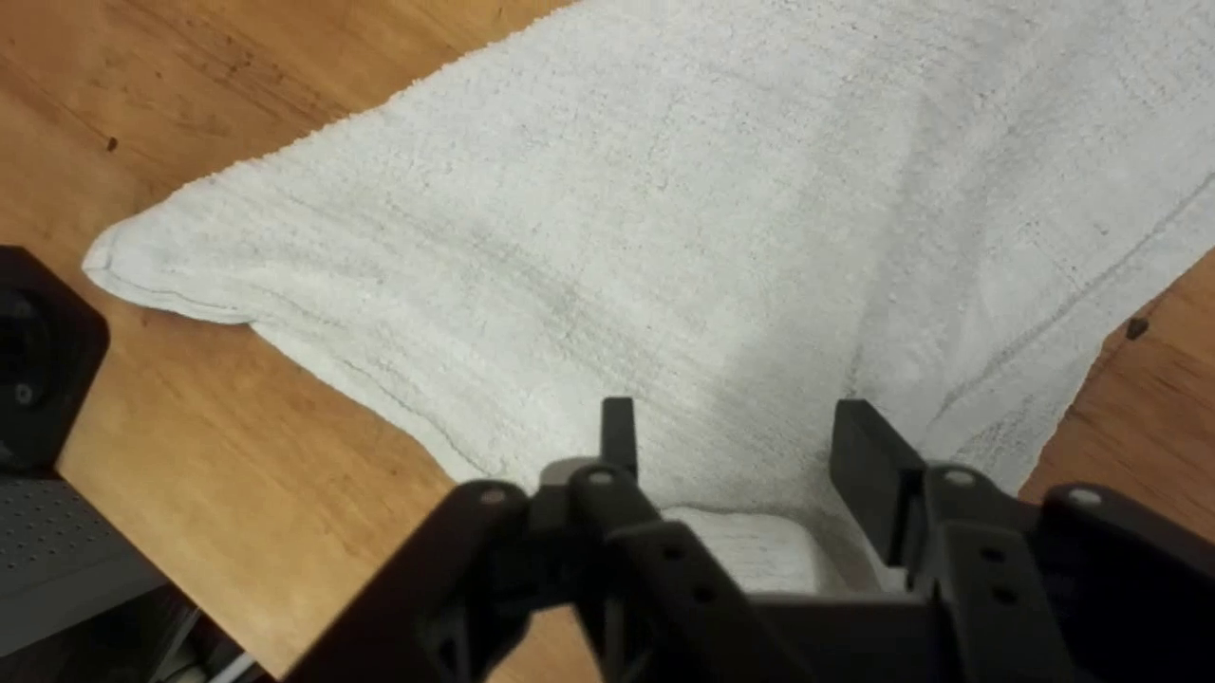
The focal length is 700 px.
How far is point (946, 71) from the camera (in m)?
0.202
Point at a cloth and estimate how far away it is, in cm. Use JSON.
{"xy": [727, 210], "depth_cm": 22.4}
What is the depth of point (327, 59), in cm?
26.8
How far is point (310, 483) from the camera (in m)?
0.282
